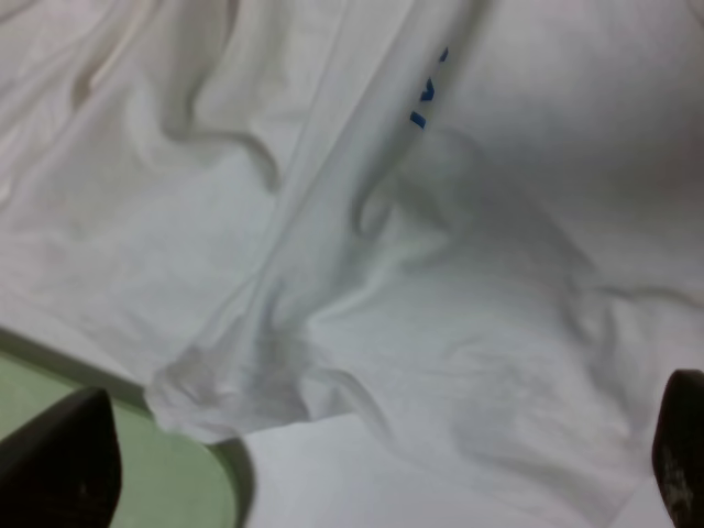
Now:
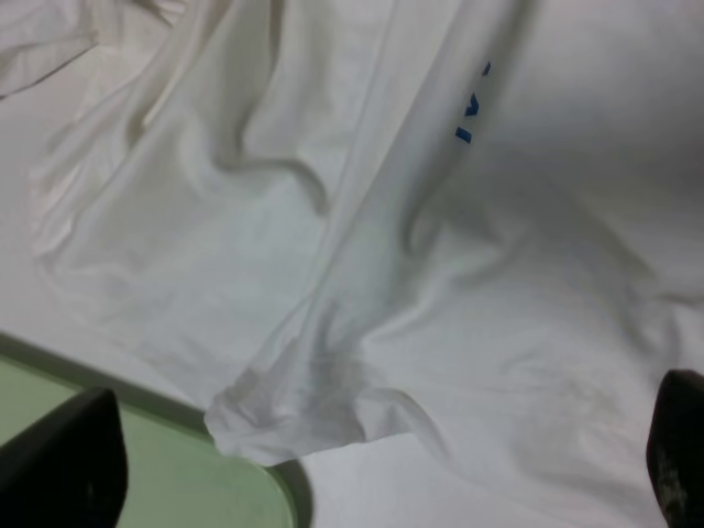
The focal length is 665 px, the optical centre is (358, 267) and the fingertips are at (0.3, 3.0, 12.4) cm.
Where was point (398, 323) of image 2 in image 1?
[345, 304]
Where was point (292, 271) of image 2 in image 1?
[239, 247]
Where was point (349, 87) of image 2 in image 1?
[306, 63]
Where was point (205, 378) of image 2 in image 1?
[146, 354]
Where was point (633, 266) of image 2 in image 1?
[575, 259]
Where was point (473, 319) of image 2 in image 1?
[419, 303]
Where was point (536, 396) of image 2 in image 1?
[477, 381]
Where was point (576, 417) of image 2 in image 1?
[515, 403]
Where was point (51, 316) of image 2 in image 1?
out of view
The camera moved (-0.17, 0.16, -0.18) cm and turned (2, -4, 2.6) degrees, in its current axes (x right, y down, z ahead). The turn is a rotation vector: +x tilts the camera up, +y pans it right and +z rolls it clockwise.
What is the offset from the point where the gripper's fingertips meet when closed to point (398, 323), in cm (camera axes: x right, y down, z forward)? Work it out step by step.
Match in image 1: (345, 304)
Lens distortion: small
Corrected for the turn = (345, 304) rotated by (-2, 4, -2.6) degrees = (394, 327)
Disparity in x = 394 - 398 = -4 px, too small to triangulate
Depth ~ 28.2 cm
Right of the camera = (x - centre x) * depth / focal length = (398 - 358) * 28.2 / 665 = 1.7 cm
Down from the camera = (y - centre y) * depth / focal length = (323 - 267) * 28.2 / 665 = 2.4 cm
From the fingertips = (right, down, depth) - fingertips = (1.7, 2.4, 28.2) - (0.3, 3.0, 12.4) = (1.4, -0.6, 15.8) cm
Between the fingers? no
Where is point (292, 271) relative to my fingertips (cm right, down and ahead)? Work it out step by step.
Match in image 1: (239, 247)
Lens distortion: small
Corrected for the turn = (239, 247) rotated by (-2, 4, -2.6) degrees = (286, 275)
Disparity in x = 286 - 292 = -6 px, too small to triangulate
Depth ~ 29.8 cm
Right of the camera = (x - centre x) * depth / focal length = (292 - 358) * 29.8 / 665 = -3.0 cm
Down from the camera = (y - centre y) * depth / focal length = (271 - 267) * 29.8 / 665 = 0.2 cm
From the fingertips = (right, down, depth) - fingertips = (-3.0, 0.2, 29.8) - (0.3, 3.0, 12.4) = (-3.3, -2.8, 17.4) cm
Between the fingers? no
